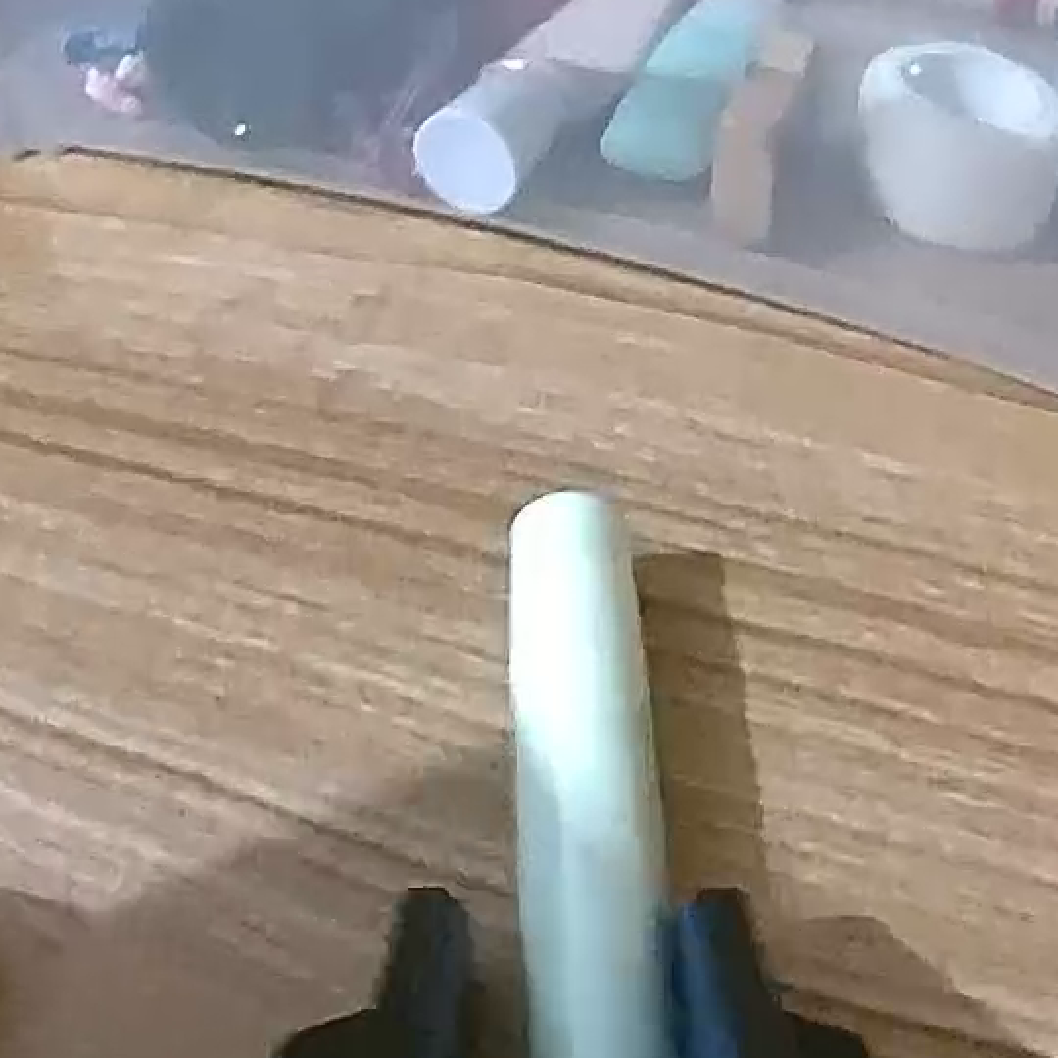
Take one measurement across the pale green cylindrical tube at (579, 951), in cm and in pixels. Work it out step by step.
Physical size: about 1.4 cm
Edge pixels: (523, 955), (664, 946)
Apparent size = sqrt((664 - 523)^2 + (955 - 946)^2) = 141 px
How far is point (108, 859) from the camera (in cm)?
14.2
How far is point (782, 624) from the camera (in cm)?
15.9
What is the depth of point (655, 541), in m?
0.168
